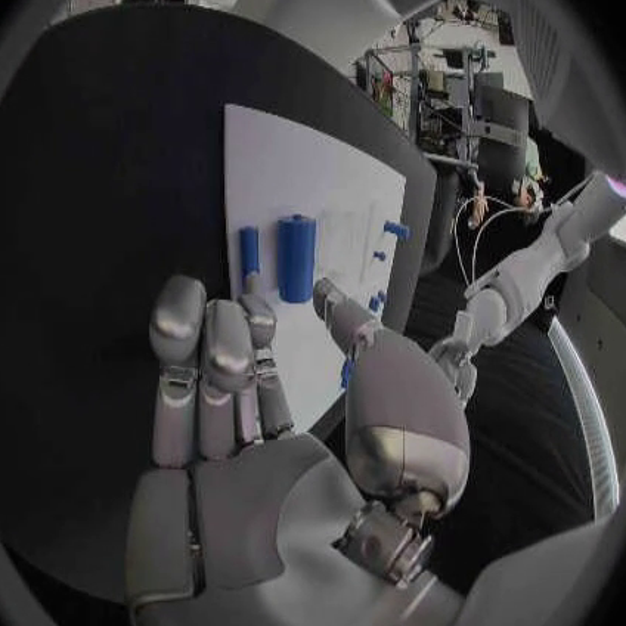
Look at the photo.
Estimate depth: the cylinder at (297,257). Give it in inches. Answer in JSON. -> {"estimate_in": 6.3}
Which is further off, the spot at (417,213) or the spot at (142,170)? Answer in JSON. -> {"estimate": "spot at (417,213)"}
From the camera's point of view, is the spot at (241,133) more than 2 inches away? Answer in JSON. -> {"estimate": true}
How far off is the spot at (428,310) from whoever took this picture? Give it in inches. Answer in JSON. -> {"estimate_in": 67.6}
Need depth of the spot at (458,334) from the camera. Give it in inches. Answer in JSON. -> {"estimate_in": 13.0}
